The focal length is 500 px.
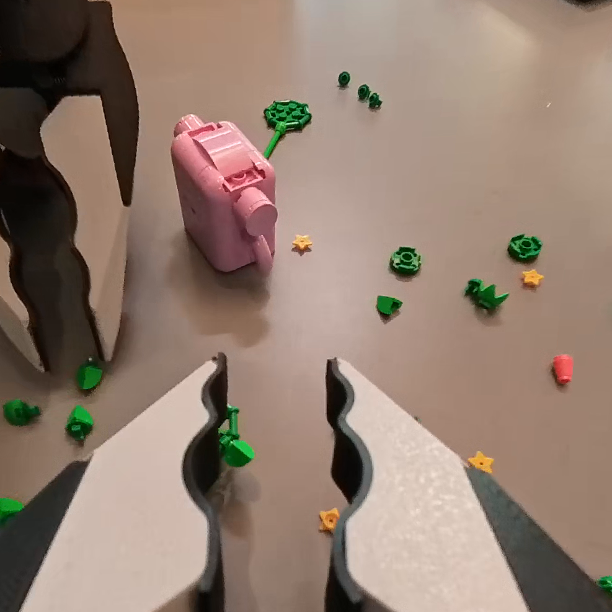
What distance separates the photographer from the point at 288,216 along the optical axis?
11.31 inches

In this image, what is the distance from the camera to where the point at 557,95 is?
0.375 m

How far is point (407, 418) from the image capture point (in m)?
0.105

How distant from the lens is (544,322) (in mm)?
247

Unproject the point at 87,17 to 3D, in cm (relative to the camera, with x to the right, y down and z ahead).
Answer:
(-8.1, -10.1, 20.5)

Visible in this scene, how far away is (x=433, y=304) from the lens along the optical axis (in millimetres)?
251

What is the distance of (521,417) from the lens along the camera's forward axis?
0.693 feet

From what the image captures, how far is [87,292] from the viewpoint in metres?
0.206

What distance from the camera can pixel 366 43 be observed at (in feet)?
1.349

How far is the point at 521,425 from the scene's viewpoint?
0.685 feet

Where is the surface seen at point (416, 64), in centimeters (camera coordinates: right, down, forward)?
(7.6, -15.9, 39.5)

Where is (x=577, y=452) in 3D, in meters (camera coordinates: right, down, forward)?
(0.111, 0.062, 0.202)
